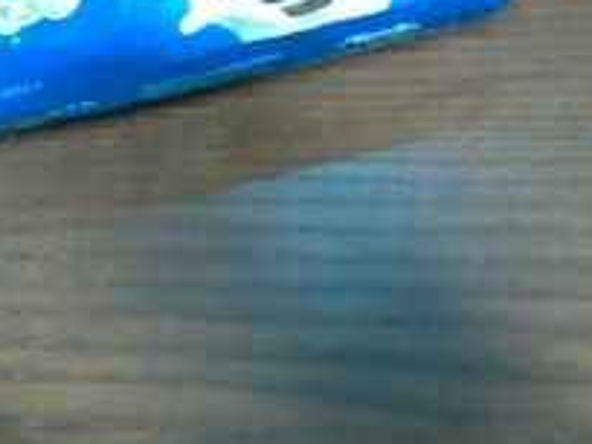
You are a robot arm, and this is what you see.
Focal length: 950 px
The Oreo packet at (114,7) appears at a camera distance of 19.0 centimeters.
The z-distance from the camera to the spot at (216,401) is 18.9 centimeters.
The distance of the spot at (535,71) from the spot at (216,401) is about 11.2 centimeters.
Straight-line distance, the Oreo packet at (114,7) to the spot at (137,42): 0.9 centimeters.
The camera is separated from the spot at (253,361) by 19.4 centimeters.
